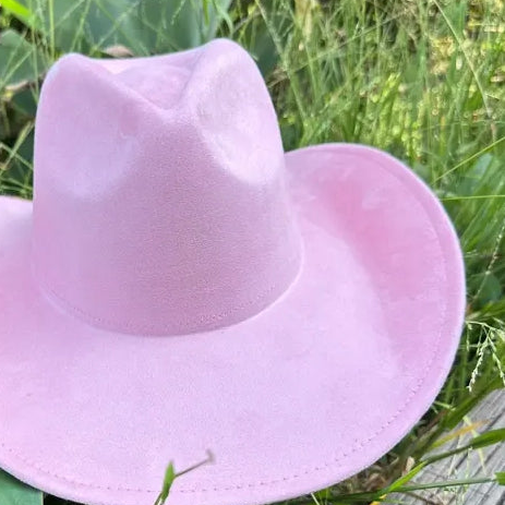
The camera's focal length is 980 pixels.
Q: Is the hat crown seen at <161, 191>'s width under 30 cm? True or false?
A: True
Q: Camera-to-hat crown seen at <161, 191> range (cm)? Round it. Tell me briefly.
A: Somewhere near 51 cm.
